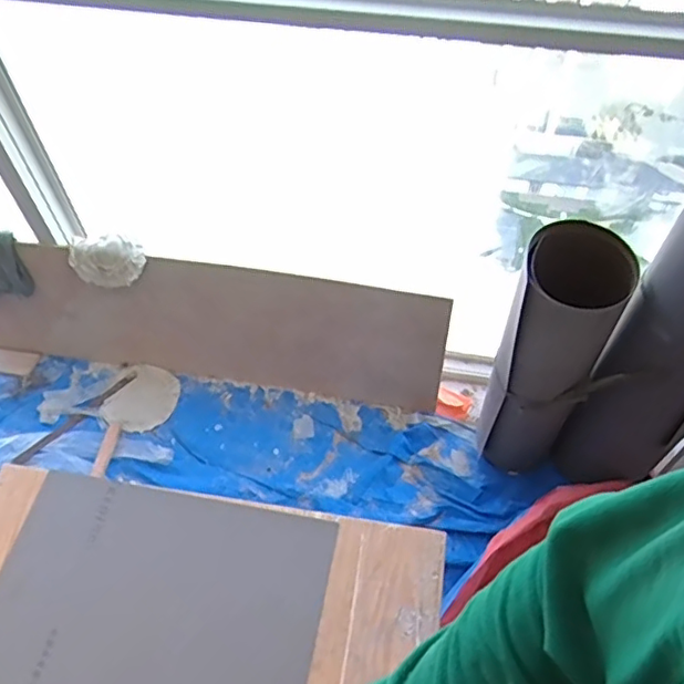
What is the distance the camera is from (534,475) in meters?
1.511

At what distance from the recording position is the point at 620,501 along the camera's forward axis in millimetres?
332

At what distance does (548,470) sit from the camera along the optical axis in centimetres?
152.9

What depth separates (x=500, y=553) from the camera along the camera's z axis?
1.185m

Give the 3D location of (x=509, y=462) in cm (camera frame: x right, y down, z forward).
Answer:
(40.0, 28.6, 153.0)

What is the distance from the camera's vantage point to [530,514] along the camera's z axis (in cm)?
125.3

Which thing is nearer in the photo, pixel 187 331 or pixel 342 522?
pixel 342 522

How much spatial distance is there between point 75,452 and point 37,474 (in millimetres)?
814

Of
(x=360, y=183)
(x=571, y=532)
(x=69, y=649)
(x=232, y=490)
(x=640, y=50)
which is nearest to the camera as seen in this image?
(x=571, y=532)

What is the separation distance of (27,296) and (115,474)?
52.1 centimetres

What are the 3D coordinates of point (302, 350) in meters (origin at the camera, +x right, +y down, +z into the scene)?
(-0.101, 0.021, 1.648)

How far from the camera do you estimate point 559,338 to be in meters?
1.144

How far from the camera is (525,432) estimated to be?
54.81 inches

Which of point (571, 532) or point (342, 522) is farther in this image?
point (342, 522)

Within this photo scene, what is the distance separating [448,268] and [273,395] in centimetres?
56.7

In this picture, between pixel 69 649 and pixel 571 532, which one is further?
pixel 69 649

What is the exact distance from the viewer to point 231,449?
1602mm

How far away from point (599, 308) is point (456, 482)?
0.668 metres

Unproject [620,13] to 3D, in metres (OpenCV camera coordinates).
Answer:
(0.547, -0.644, 1.260)

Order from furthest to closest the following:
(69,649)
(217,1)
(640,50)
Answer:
(217,1) → (640,50) → (69,649)

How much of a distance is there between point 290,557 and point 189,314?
35.65 inches

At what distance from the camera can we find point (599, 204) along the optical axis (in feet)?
4.593

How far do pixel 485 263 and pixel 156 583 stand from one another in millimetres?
979
